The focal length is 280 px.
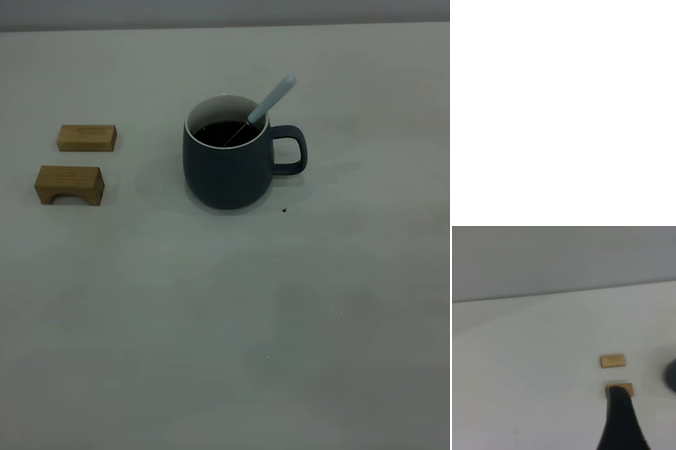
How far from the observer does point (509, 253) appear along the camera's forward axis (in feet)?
2.288

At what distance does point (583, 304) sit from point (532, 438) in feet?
1.276

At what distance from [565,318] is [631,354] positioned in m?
0.209

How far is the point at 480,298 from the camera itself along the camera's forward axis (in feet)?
2.742

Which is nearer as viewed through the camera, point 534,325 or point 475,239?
point 475,239

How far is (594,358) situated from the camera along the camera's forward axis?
750mm

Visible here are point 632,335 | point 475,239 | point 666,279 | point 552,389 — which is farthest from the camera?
point 666,279

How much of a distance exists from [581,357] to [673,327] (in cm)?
27.1

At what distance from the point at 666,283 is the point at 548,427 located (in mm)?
541

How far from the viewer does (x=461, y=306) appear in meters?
0.824

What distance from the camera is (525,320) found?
0.804 metres

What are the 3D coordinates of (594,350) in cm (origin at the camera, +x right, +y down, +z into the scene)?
(8.2, 3.3, 76.1)

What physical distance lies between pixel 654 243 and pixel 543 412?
1.655 feet

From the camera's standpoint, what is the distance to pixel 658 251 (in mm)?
752

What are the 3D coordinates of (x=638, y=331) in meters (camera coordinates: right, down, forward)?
(0.207, -0.019, 0.787)

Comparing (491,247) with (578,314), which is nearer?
(491,247)

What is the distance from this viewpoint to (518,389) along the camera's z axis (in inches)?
28.08

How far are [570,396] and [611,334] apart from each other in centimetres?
20.7

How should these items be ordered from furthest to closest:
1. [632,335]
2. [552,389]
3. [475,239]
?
[632,335] → [552,389] → [475,239]

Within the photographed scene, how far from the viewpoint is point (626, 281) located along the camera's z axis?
847mm

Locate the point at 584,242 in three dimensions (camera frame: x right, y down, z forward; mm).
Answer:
(50, -231, 693)

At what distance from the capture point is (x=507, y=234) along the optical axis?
64.7 cm
